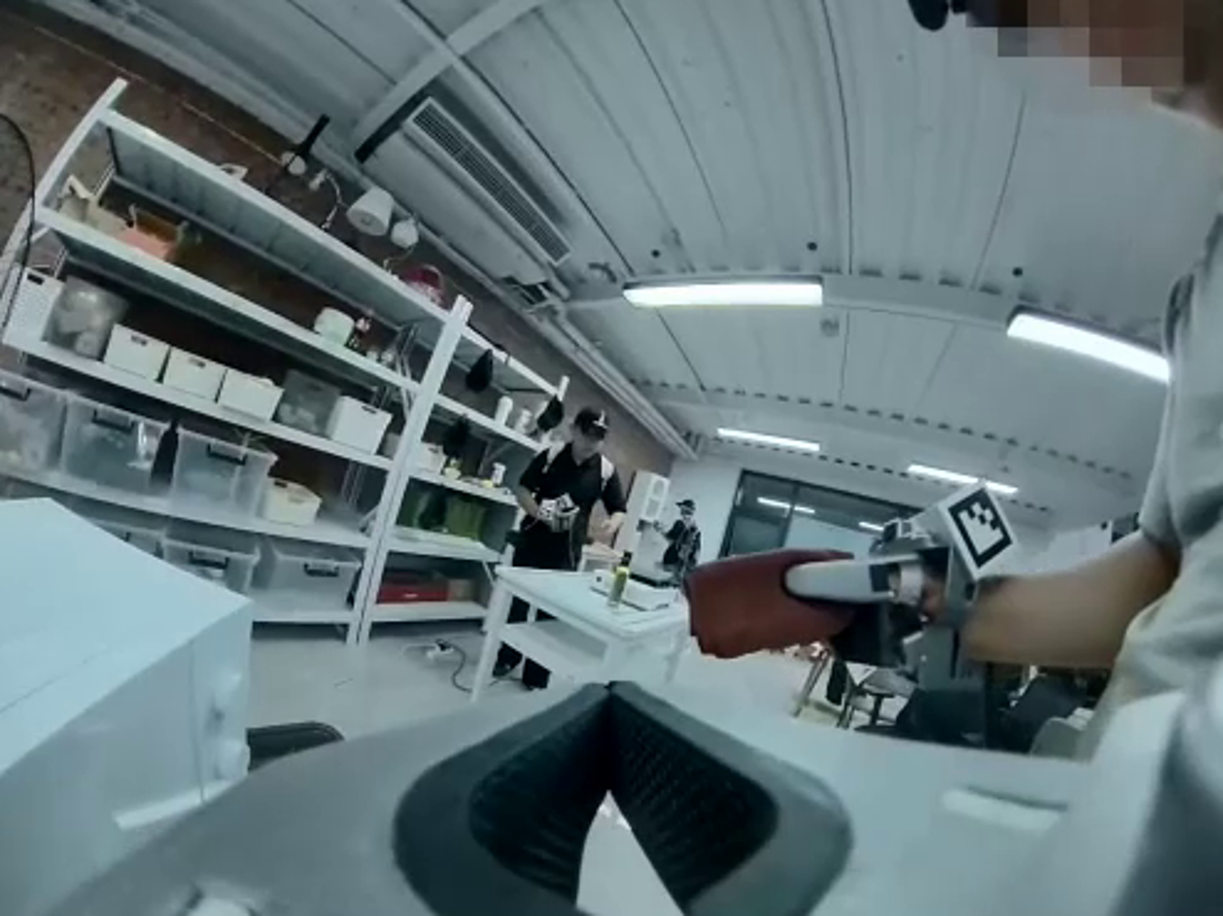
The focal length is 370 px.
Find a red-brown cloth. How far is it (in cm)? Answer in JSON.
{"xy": [741, 607], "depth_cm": 25.7}
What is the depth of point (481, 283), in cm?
246.7
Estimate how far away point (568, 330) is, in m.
2.91
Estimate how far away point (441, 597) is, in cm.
238.9
